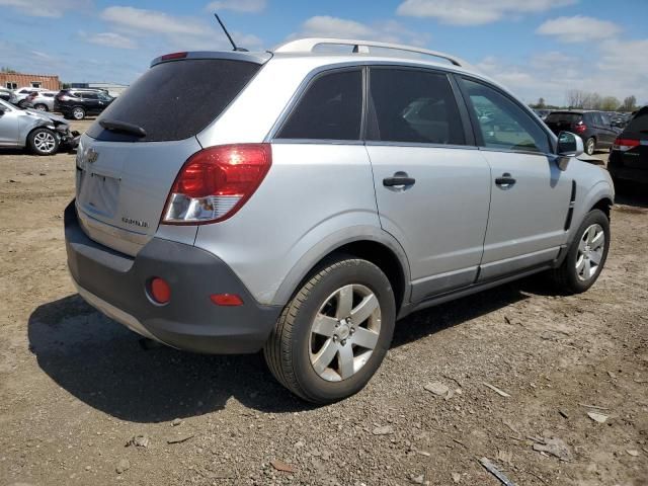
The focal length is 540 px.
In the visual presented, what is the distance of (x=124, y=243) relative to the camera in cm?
256

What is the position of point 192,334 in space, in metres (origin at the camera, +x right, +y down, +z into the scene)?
(-0.58, 0.40, 2.37)

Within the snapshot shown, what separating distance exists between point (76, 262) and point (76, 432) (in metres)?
0.85

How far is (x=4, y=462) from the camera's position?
237 centimetres

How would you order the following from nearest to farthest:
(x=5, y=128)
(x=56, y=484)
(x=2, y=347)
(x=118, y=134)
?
1. (x=56, y=484)
2. (x=118, y=134)
3. (x=2, y=347)
4. (x=5, y=128)

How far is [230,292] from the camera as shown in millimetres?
2338

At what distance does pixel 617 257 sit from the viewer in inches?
236

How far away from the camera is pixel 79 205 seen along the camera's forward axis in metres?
2.98

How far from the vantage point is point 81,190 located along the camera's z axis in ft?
9.72

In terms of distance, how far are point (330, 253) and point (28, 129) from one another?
12.5 metres

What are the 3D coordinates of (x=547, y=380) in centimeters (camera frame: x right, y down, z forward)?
(133, 82, 322)

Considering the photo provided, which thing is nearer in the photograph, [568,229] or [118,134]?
[118,134]

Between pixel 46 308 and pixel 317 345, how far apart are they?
230 cm

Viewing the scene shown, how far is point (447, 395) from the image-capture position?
118 inches

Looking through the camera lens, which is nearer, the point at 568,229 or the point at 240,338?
the point at 240,338

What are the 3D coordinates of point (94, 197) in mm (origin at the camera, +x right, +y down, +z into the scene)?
(-1184, -233, 2789)

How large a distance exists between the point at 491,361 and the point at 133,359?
2.22 metres

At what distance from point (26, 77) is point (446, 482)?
69331mm

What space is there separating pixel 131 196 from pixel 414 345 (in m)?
2.06

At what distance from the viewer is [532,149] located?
12.9 feet

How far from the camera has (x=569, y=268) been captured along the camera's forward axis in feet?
14.7

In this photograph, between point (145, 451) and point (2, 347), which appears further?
point (2, 347)

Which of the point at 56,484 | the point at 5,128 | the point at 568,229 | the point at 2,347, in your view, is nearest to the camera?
the point at 56,484
